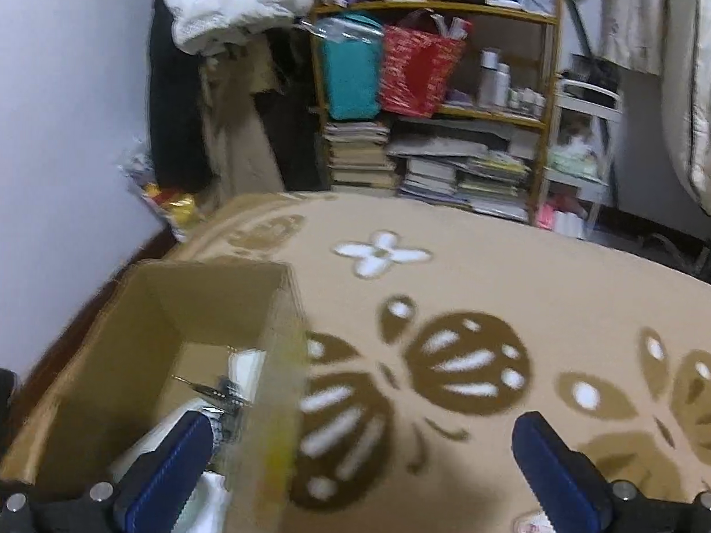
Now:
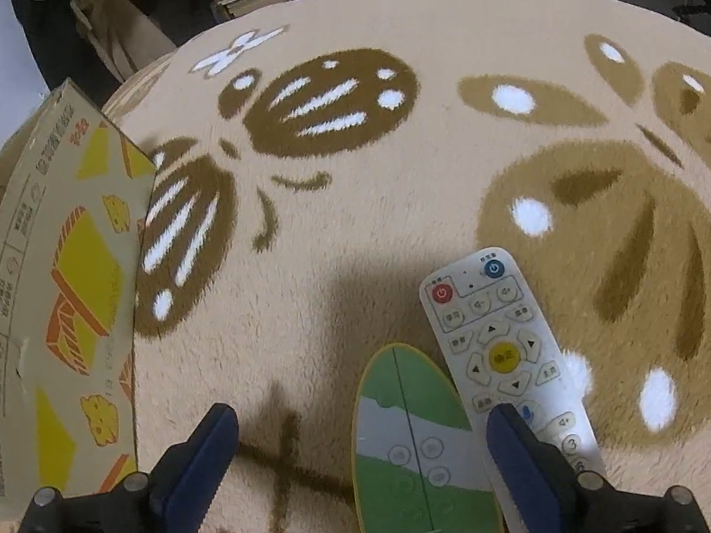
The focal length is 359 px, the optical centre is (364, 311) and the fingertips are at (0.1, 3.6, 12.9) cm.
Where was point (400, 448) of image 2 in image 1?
out of view
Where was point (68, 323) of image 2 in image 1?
[265, 498]
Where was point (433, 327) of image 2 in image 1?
out of view
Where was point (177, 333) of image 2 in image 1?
[335, 516]
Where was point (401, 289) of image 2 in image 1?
[507, 522]
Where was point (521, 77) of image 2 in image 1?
[594, 375]
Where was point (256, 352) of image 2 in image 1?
out of view
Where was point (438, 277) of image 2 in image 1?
[529, 519]
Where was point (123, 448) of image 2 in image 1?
out of view
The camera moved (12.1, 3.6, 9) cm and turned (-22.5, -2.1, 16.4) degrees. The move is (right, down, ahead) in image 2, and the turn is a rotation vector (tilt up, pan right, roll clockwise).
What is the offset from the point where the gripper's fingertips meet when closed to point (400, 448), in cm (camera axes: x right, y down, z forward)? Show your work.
In image 1: out of view, so can't triangulate
Estimated depth ≈ 13.1 cm
Right of the camera ≈ 1.4 cm
Down from the camera ≈ 5.3 cm
Offset = (right, down, depth) − fingertips = (1.4, 5.3, 13.1) − (0.1, 3.6, 12.9) = (1.3, 1.7, 0.2) cm
Would closing now pinch that exact spot? maybe
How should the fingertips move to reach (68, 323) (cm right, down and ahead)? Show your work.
In image 1: (265, 498)
Lens distortion: too large to triangulate
Estimated depth ≈ 13.5 cm
Right of the camera ≈ -15.0 cm
Down from the camera ≈ 0.6 cm
Offset = (right, down, depth) − fingertips = (-15.0, 0.6, 13.5) − (0.1, 3.6, 12.9) = (-15.1, -3.0, 0.6) cm
Would closing now pinch that exact spot? no
